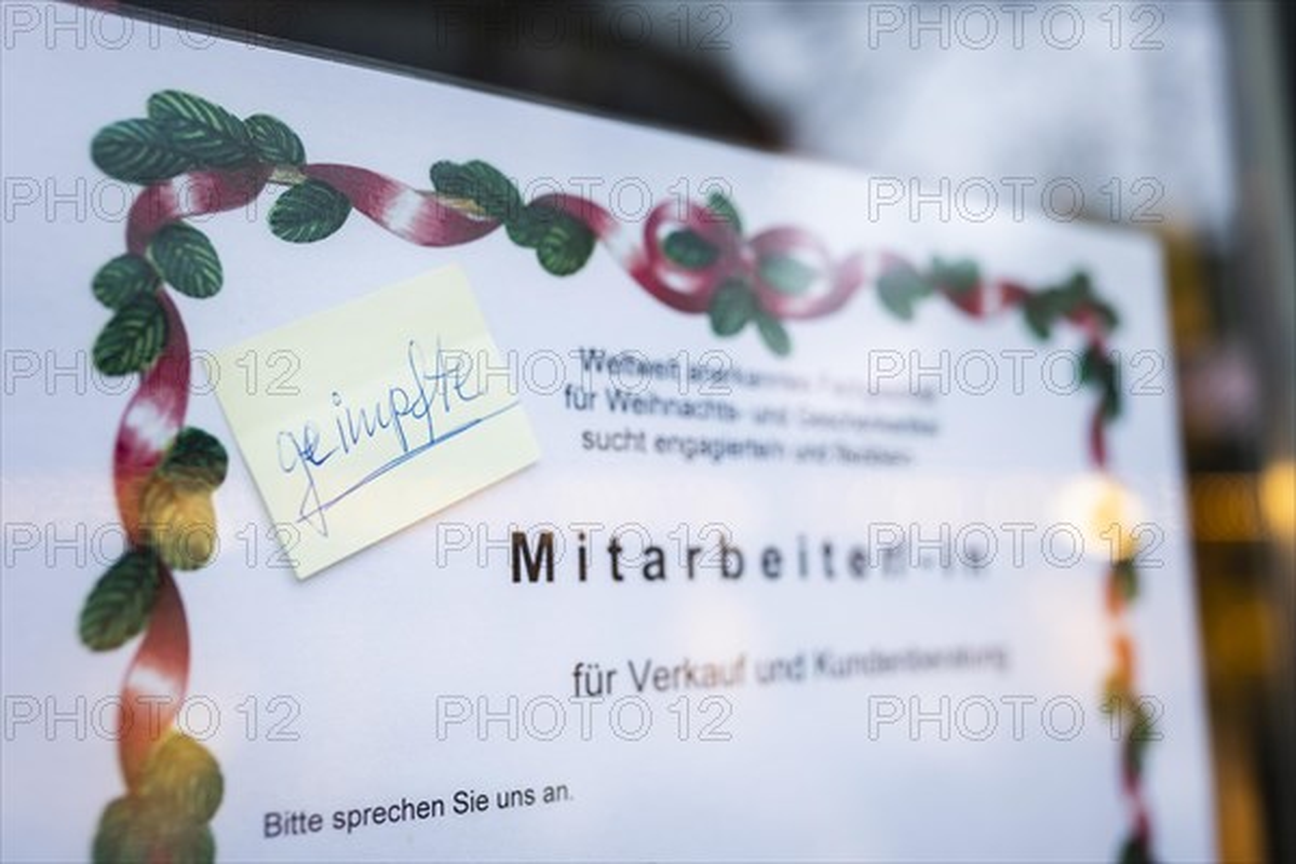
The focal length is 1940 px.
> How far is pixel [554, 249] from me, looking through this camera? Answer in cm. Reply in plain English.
Pixel [554, 249] has a depth from the camera of 65.4 centimetres.
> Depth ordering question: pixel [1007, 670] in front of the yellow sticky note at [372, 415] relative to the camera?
No
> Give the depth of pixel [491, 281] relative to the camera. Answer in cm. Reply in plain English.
From the lens, pixel [491, 281] is about 64.0 centimetres away.
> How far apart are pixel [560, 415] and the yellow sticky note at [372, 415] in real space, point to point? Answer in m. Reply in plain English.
Straight-line distance, pixel [560, 415] to the yellow sticky note at [372, 415]: 0.066 metres.
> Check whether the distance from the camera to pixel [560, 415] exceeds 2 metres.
No
